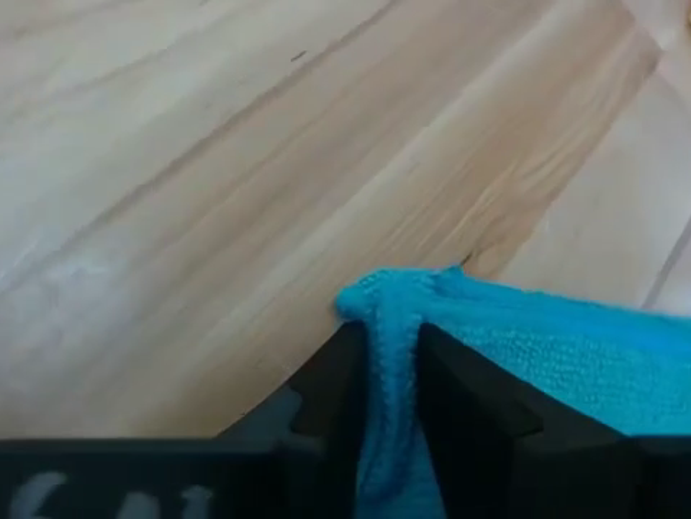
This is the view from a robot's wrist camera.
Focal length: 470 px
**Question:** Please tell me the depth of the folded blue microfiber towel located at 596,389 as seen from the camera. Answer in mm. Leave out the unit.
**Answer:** 110

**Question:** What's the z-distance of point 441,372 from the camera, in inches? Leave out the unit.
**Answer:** 3.3

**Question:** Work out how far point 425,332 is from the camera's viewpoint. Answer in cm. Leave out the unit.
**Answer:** 9.8

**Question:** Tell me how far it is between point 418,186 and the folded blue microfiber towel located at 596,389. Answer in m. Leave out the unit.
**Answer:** 0.065

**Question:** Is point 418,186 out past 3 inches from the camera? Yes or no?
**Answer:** yes

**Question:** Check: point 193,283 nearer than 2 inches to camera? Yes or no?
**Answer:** no

